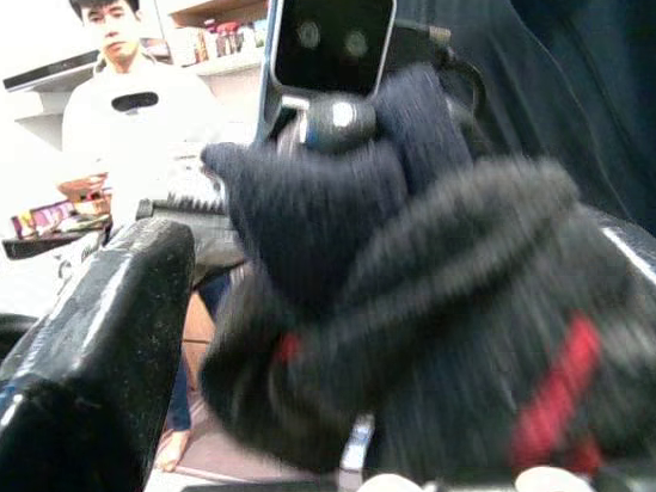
Say the depth of the spot at pixel (x=519, y=456).
1: 12.6 cm 2: 6.1 cm
=> 2: 6.1 cm
Say the depth of the spot at pixel (x=513, y=438).
1: 6.2 cm 2: 3.1 cm 3: 1.6 cm 4: 0.8 cm
=> 1: 6.2 cm
Say the depth of the spot at pixel (x=527, y=69).
1: 13.3 cm 2: 3.4 cm 3: 26.5 cm 4: 6.7 cm
=> 3: 26.5 cm
Say the depth of the spot at pixel (x=163, y=287).
1: 7.6 cm 2: 15.4 cm
=> 1: 7.6 cm
